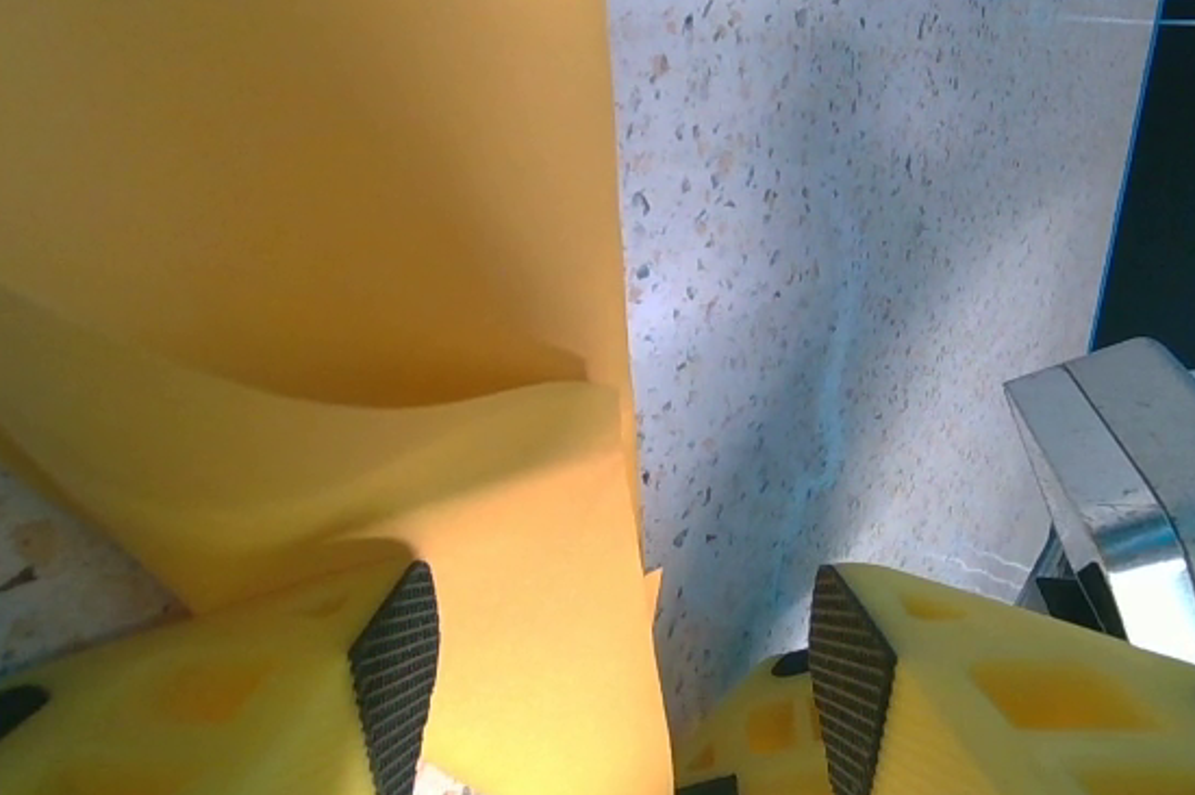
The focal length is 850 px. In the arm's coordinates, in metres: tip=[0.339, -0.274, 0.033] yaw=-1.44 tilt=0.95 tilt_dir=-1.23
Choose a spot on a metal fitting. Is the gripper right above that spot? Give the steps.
Metal fitting: at (1154, 468)
Spot straight below the gripper: (508, 548)
Offset right in the picture ≈ 0.054 m
Offset up in the picture ≈ 0.008 m
Picture right, in the arm's axes = (cos(yaw), sin(yaw)) = (cos(-1.44), sin(-1.44)) = (0.130, -0.991)
Picture up, in the arm's axes = (-sin(yaw), cos(yaw)) = (0.991, 0.130)
Move = offset right * picture right + offset up * picture up = 0.054 * (0.130, -0.991) + 0.008 * (0.991, 0.130) = (0.015, -0.052) m
Target = tip + move = (0.339, -0.274) + (0.015, -0.052) = (0.354, -0.326) m
Distance to move = sqrt(0.015^2 + (-0.052)^2) = 0.054 m
Lined up (within 0.02 m)? 0.054 >= 0.02, so no
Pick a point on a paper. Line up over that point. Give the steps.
Paper: at (242, 98)
Spot straight below the gripper: (508, 548)
Offset right in the picture ≈ -0.024 m
Offset up in the picture ≈ 0.056 m
Picture right, in the arm's axes = (cos(yaw), sin(yaw)) = (cos(-1.44), sin(-1.44)) = (0.130, -0.991)
Picture up, in the arm's axes = (-sin(yaw), cos(yaw)) = (0.991, 0.130)
Move = offset right * picture right + offset up * picture up = -0.024 * (0.130, -0.991) + 0.056 * (0.991, 0.130) = (0.052, 0.031) m
Target = tip + move = (0.339, -0.274) + (0.052, 0.031) = (0.391, -0.243) m
Distance to move = sqrt(0.052^2 + 0.031^2) = 0.061 m
Already lined up (within 0.02 m)? 0.061 >= 0.02, so no
